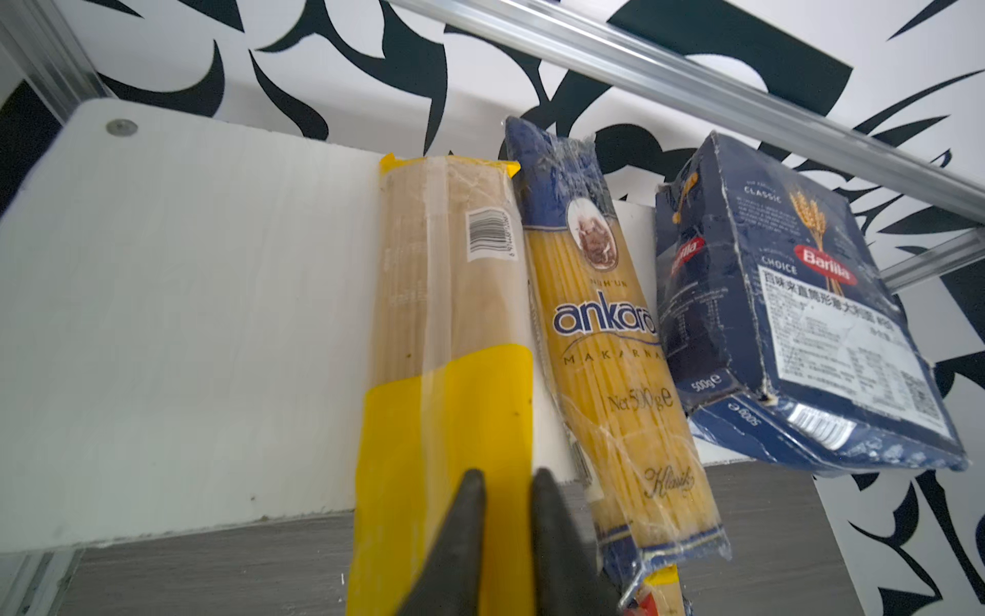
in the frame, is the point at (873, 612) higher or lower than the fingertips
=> lower
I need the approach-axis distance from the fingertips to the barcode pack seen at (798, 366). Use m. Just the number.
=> 0.082
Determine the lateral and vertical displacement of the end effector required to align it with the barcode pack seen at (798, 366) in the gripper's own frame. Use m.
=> 0.154 right; 0.023 down
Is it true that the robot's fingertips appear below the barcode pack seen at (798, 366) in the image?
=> yes
